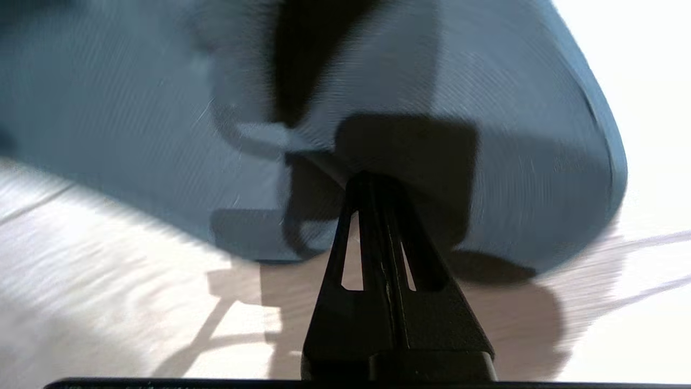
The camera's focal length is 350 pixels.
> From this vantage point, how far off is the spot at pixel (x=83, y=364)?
about 18.0 centimetres
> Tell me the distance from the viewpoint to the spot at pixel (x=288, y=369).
about 16.6 centimetres
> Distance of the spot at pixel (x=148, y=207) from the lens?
about 14.4 centimetres
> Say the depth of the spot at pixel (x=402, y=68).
about 12.2 centimetres
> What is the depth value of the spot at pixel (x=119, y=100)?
about 13.3 centimetres
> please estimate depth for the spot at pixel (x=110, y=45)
about 12.6 centimetres
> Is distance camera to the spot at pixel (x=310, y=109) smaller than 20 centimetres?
yes
